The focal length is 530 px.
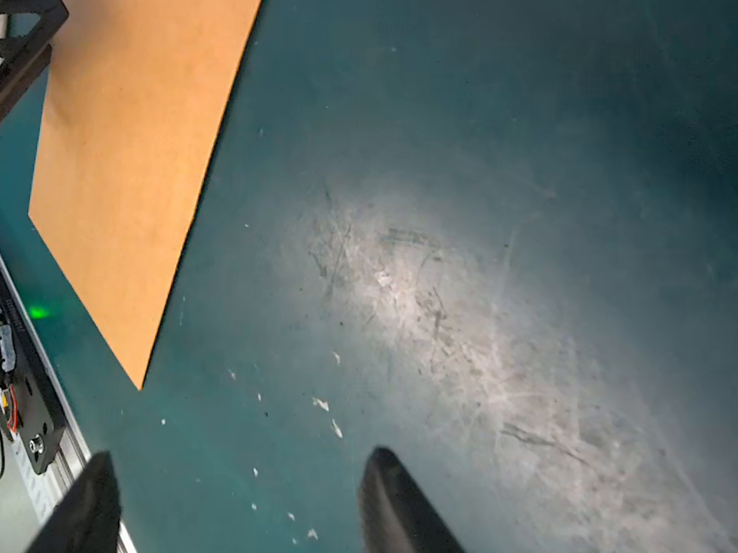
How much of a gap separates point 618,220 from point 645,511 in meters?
0.070

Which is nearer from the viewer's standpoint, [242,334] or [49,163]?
[242,334]

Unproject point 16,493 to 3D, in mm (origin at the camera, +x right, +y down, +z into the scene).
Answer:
(-320, 188, 452)

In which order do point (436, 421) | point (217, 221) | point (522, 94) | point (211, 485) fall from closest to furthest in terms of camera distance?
point (522, 94) < point (436, 421) < point (217, 221) < point (211, 485)

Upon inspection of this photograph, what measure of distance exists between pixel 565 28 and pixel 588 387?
9.1 cm

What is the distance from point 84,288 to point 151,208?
10.1cm

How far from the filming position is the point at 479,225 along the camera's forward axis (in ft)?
0.574

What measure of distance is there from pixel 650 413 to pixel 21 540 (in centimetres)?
52.4

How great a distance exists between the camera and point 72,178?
0.311 m

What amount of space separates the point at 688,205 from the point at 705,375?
0.124 feet

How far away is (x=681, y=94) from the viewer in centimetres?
14.3

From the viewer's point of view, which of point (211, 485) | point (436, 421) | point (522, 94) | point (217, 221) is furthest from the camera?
point (211, 485)

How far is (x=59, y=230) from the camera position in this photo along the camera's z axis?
0.332 meters

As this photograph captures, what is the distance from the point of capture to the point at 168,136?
0.814 feet

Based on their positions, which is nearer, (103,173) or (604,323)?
(604,323)

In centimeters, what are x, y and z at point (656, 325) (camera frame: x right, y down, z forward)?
(6.8, 0.9, 15.7)

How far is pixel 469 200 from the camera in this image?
0.175 metres

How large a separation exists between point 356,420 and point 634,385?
0.092 metres

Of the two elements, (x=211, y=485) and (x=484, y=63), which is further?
(x=211, y=485)

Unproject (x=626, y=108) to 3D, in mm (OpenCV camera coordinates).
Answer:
(62, -41, 149)

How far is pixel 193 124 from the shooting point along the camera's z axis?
0.775 feet

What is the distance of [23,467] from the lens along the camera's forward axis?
1.416 feet

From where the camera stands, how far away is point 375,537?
9.8 cm
